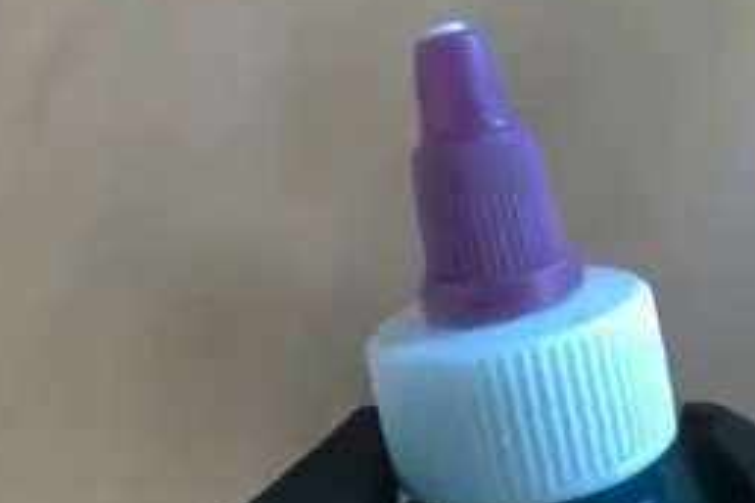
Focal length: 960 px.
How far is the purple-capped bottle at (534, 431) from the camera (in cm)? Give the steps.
Real span ~ 2.6 cm
Endpoints: (389, 447), (675, 416)
Span in the image = sqrt((675 - 389)**2 + (447 - 416)**2) = 288 px
Depth = focal length * real span / span in the image = 960 * 2.6 / 288 = 8.7 cm
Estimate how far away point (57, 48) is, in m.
0.107
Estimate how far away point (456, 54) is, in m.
0.085
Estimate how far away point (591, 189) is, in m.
0.114
